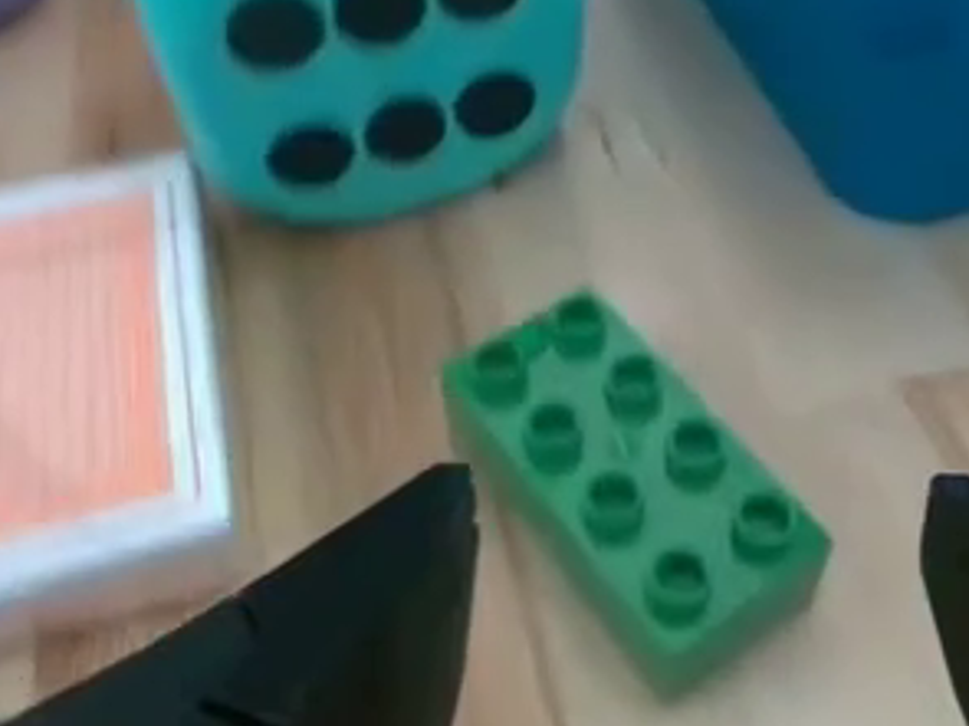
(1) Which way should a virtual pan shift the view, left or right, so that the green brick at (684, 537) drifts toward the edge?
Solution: Left
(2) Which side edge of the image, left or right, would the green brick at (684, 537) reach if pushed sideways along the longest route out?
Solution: Left
